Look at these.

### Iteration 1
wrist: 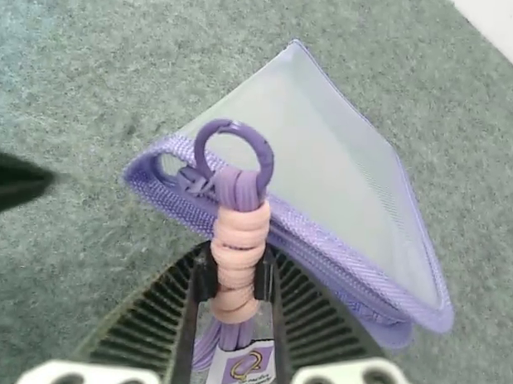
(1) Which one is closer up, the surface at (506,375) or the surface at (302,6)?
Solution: surface at (506,375)
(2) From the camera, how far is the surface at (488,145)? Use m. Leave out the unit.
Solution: 0.334
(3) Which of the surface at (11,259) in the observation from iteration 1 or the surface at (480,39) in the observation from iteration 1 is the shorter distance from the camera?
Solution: surface at (11,259) in the observation from iteration 1
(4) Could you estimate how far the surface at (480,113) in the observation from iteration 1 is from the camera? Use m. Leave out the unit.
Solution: 0.346

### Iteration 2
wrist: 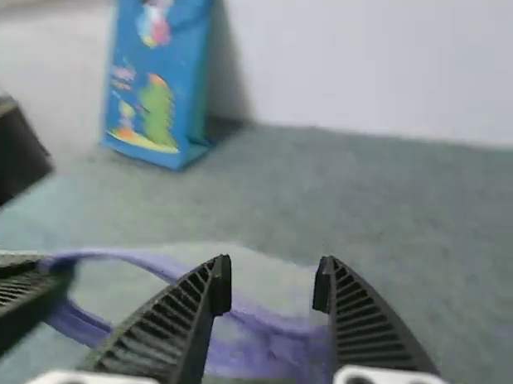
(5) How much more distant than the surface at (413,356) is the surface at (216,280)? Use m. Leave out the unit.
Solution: 0.035
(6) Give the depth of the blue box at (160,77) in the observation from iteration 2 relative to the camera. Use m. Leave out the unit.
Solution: 0.541
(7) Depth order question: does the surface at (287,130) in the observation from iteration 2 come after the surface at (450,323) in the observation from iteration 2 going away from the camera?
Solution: yes
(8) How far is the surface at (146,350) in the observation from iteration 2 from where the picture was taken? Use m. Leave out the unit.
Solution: 0.082
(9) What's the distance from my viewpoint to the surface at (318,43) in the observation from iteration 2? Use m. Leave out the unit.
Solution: 0.458
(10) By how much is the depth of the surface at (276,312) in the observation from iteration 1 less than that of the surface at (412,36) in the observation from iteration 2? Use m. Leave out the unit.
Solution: 0.294
